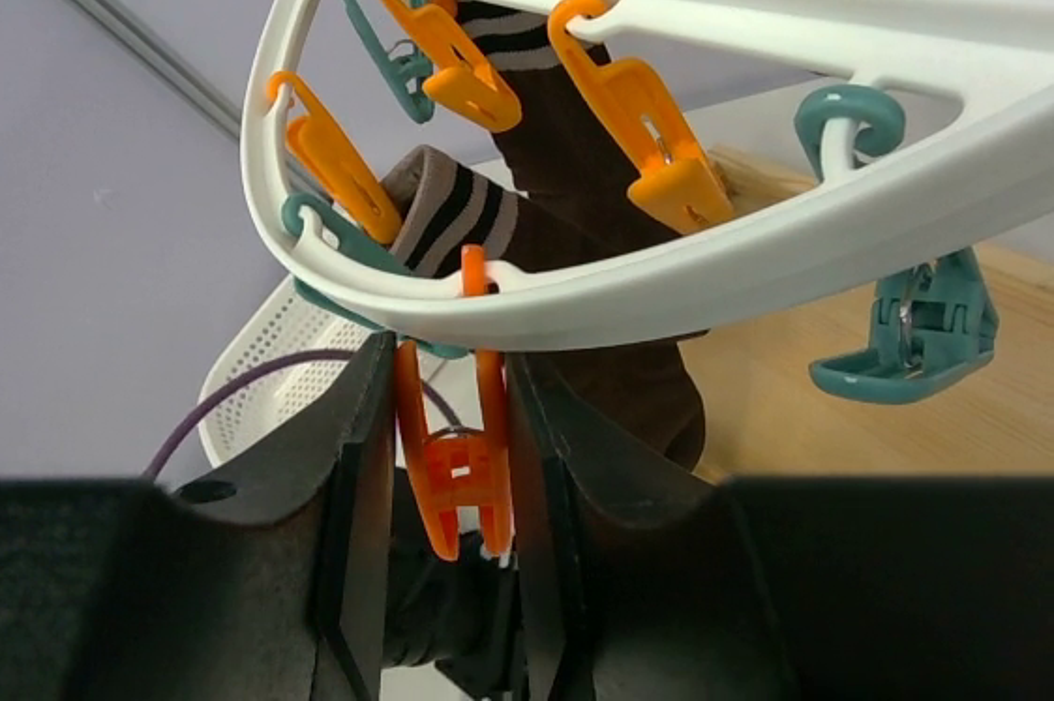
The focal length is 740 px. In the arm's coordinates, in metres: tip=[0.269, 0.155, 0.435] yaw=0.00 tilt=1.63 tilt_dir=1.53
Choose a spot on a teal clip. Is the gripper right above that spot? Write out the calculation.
Teal clip: pixel (355, 242)
Where the gripper would land: (452, 354)
Gap right in the image: about -0.024 m
Gap up in the image: about 0.040 m
Image right, in the arm's axes = (cos(yaw), sin(yaw)) = (cos(0.00), sin(0.00)) = (1.000, 0.000)
Image up, in the arm's axes = (-sin(yaw), cos(yaw)) = (0.000, 1.000)
Move = gap right * image right + gap up * image up = -0.024 * (1.000, 0.000) + 0.040 * (0.000, 1.000) = (-0.024, 0.040) m
Goal = tip + move = (0.269, 0.155) + (-0.024, 0.040) = (0.245, 0.195) m
Length of the move = sqrt((-0.024)^2 + 0.040^2) = 0.047 m
Lined up (within 0.02 m)? 0.047 >= 0.02, so no
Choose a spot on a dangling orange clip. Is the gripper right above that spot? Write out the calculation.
Dangling orange clip: pixel (467, 87)
Where the gripper would land: (452, 354)
Gap right in the image: about -0.003 m
Gap up in the image: about 0.114 m
Image right, in the arm's axes = (cos(yaw), sin(yaw)) = (cos(0.00), sin(0.00)) = (1.000, 0.000)
Image up, in the arm's axes = (-sin(yaw), cos(yaw)) = (0.000, 1.000)
Move = gap right * image right + gap up * image up = -0.003 * (1.000, 0.000) + 0.114 * (0.000, 1.000) = (-0.003, 0.114) m
Goal = tip + move = (0.269, 0.155) + (-0.003, 0.114) = (0.266, 0.269) m
Length of the move = sqrt((-0.003)^2 + 0.114^2) = 0.114 m
Lined up (within 0.02 m)? 0.114 >= 0.02, so no
